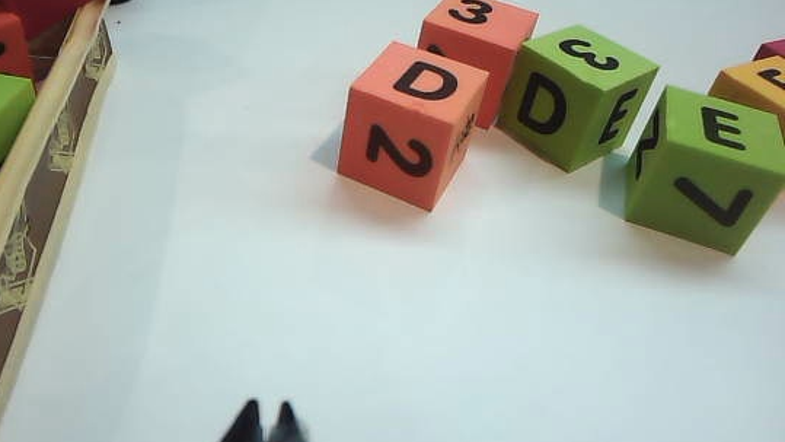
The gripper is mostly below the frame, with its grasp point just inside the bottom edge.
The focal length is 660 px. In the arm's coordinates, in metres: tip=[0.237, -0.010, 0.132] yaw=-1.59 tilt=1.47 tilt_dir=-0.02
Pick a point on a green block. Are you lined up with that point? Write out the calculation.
Green block: at (578, 86)
Where the gripper would land if it went straight down: below the image
Error right in the image: about 0.130 m
Error up in the image: about 0.229 m
Image right, in the arm's axes = (cos(yaw), sin(yaw)) = (cos(-1.59), sin(-1.59)) = (-0.019, -1.000)
Image up, in the arm's axes = (-sin(yaw), cos(yaw)) = (1.000, -0.019)
Move = error right * image right + error up * image up = 0.130 * (-0.019, -1.000) + 0.229 * (1.000, -0.019) = (0.227, -0.134) m
Goal = tip + move = (0.237, -0.010) + (0.227, -0.134) = (0.464, -0.144) m
Distance to move = sqrt(0.227^2 + (-0.134)^2) = 0.264 m
Lined up (within 0.02 m)? 0.264 >= 0.02, so no
